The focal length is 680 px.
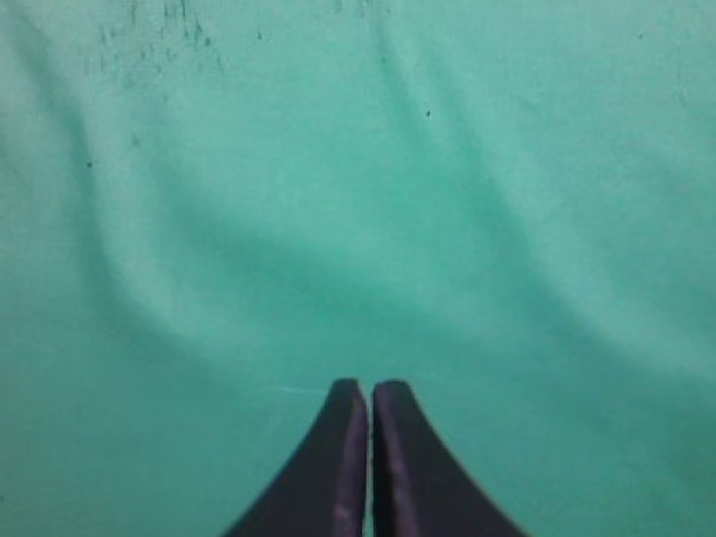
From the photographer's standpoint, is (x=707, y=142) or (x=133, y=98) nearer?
(x=707, y=142)

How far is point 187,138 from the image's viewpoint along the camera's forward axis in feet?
0.894

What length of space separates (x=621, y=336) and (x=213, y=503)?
156 millimetres

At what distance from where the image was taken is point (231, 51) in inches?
10.89

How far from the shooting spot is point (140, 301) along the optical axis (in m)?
0.263

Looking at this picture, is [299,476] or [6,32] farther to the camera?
[6,32]

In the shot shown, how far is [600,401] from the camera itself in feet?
0.787

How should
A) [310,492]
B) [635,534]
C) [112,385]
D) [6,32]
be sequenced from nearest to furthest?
1. [310,492]
2. [635,534]
3. [112,385]
4. [6,32]

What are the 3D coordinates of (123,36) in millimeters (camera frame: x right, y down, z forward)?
(-98, -97, 283)

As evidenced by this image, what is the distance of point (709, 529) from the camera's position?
230 mm

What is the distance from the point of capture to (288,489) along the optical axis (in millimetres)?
81

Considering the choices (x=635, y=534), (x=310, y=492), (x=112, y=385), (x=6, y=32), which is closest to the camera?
(x=310, y=492)

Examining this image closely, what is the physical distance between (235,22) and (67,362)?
150 mm

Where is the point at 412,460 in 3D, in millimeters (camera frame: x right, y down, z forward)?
(7, 24, 88)

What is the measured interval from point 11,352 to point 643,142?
25.3cm

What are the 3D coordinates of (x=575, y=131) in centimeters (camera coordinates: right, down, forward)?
(8.3, -5.2, 25.7)

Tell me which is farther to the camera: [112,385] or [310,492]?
[112,385]

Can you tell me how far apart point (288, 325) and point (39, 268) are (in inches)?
4.01

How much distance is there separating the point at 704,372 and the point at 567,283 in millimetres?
54

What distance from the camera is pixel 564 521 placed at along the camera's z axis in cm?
23.5

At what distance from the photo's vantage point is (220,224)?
0.265m

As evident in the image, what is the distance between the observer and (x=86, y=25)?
0.285m

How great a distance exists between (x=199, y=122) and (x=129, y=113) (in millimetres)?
30
